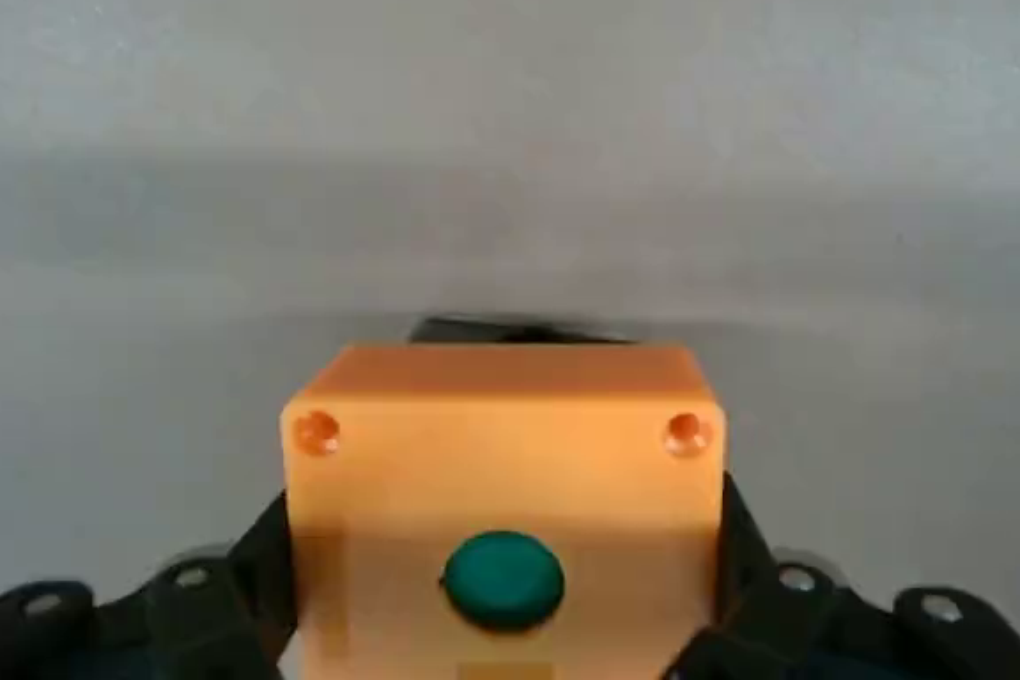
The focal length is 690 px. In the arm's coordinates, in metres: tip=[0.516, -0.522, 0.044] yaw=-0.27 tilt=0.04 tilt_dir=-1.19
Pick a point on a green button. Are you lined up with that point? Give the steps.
Green button: at (500, 578)
Going straight down, the gripper lands at: (519, 487)
Offset right in the image ≈ -0.001 m
Offset up in the image ≈ 0.002 m
Image right, in the arm's axes = (cos(yaw), sin(yaw)) = (cos(-0.27), sin(-0.27)) = (0.964, -0.267)
Image up, in the arm's axes = (-sin(yaw), cos(yaw)) = (0.267, 0.964)
Move = offset right × image right + offset up × image up = -0.001 × (0.964, -0.267) + 0.002 × (0.267, 0.964) = (0.000, 0.002) m
New position = tip + move = (0.516, -0.522) + (0.000, 0.002) = (0.516, -0.520) m
Distance to move = √(0.000² + 0.002²) = 0.002 m
Lined up (within 0.02 m)? 0.002 < 0.02, so yes
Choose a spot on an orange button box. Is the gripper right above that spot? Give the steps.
Orange button box: at (503, 452)
Going straight down, the gripper lands at: (519, 487)
Offset right in the image ≈ -0.001 m
Offset up in the image ≈ 0.025 m
Image right, in the arm's axes = (cos(yaw), sin(yaw)) = (cos(-0.27), sin(-0.27)) = (0.964, -0.267)
Image up, in the arm's axes = (-sin(yaw), cos(yaw)) = (0.267, 0.964)
Move = offset right × image right + offset up × image up = -0.001 × (0.964, -0.267) + 0.025 × (0.267, 0.964) = (0.006, 0.024) m
New position = tip + move = (0.516, -0.522) + (0.006, 0.024) = (0.522, -0.498) m
Distance to move = √(0.006² + 0.024²) = 0.025 m
Lined up (within 0.02 m)? 0.025 ≥ 0.02, so no
